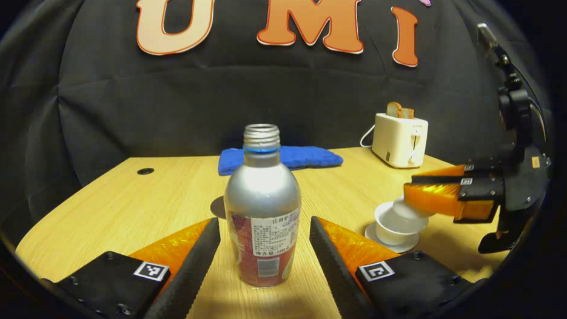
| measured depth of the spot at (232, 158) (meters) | 0.52 |
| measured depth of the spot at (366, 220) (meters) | 0.31 |
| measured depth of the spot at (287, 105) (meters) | 0.57 |
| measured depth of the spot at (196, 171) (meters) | 0.47 |
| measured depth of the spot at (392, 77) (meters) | 0.59 |
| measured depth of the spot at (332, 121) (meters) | 0.64 |
